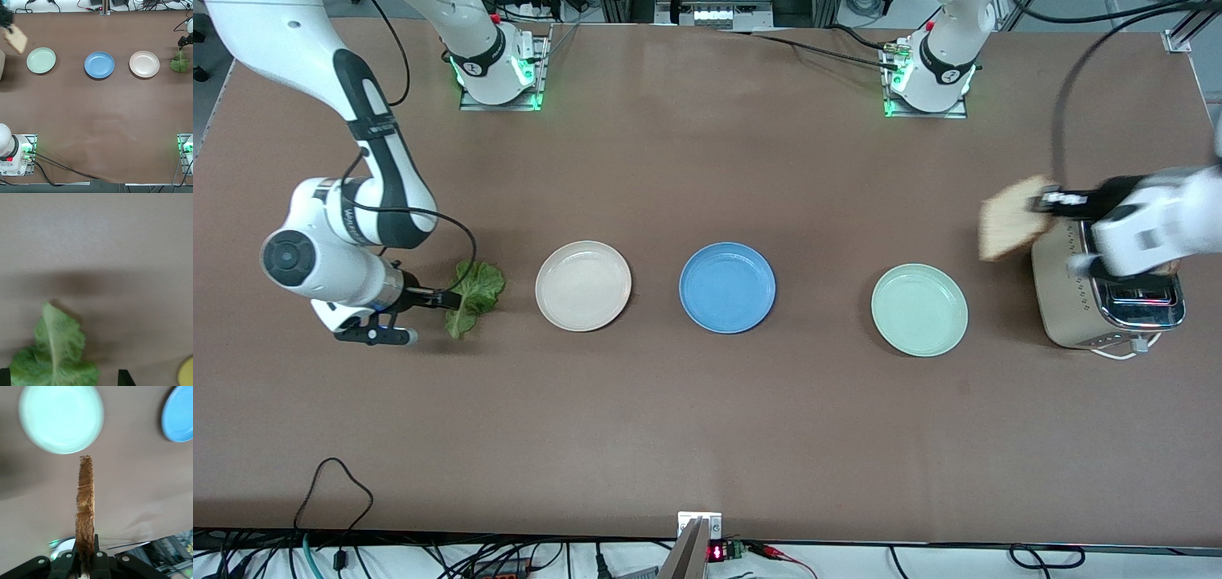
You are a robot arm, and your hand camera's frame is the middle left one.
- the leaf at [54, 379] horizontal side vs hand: Left
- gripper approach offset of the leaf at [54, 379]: 2 inches
